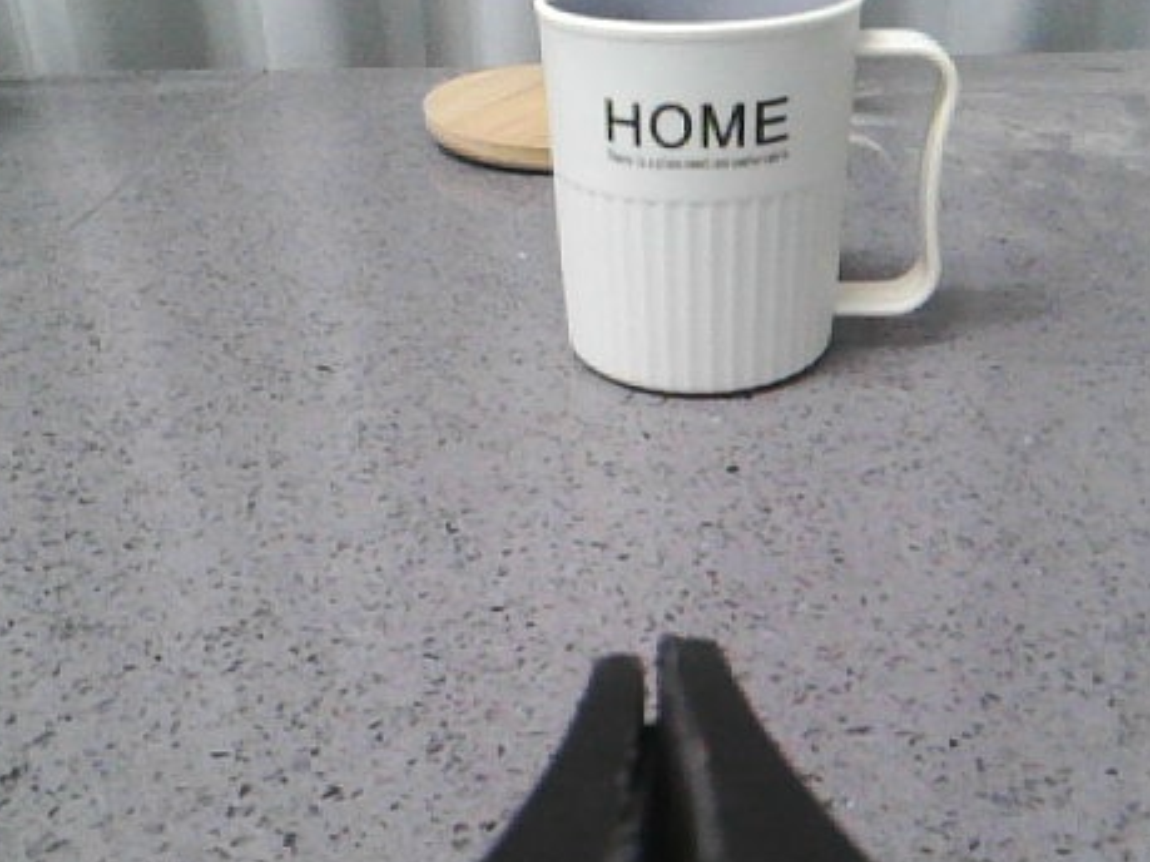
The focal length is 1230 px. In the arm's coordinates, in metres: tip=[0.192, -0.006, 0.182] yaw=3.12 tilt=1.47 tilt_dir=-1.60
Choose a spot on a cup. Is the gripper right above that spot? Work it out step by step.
Cup: pixel (697, 81)
Spot straight below the gripper: below the picture
Gap right in the picture ≈ 0.012 m
Gap up in the picture ≈ 0.202 m
Picture right, in the arm's axes = (cos(yaw), sin(yaw)) = (cos(3.12), sin(3.12)) = (-1.000, 0.022)
Picture up, in the arm's axes = (-sin(yaw), cos(yaw)) = (-0.022, -1.000)
Move = gap right · picture right + gap up · picture up = 0.012 · (-1.000, 0.022) + 0.202 · (-0.022, -1.000) = (-0.016, -0.202) m
Target = tip + move = (0.192, -0.006) + (-0.016, -0.202) = (0.176, -0.208) m
Length of the move = √((-0.016)² + (-0.202)²) = 0.203 m
Lined up (within 0.02 m)? 0.203 ≥ 0.02, so no
